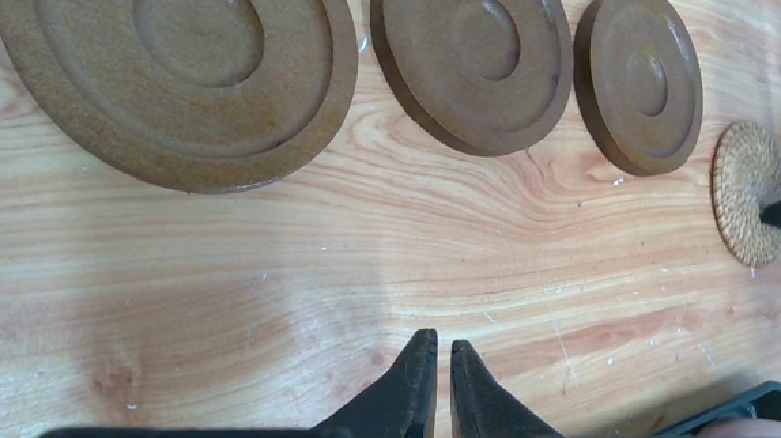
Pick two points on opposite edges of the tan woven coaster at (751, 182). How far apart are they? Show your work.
Physical size: about 10.3 cm
Opposite edges: (749, 123), (749, 264)
Size in the image = 264 - 123 = 141 px
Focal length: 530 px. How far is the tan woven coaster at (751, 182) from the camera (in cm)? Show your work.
Depth = focal length * physical size / size in the image = 530 * 10.3 / 141 = 38.7 cm
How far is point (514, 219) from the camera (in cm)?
26.0
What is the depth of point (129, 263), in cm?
16.8
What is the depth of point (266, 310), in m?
0.192
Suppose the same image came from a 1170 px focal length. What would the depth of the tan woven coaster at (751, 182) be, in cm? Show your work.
Depth = focal length * physical size / size in the image = 1170 * 10.3 / 141 = 85.5 cm
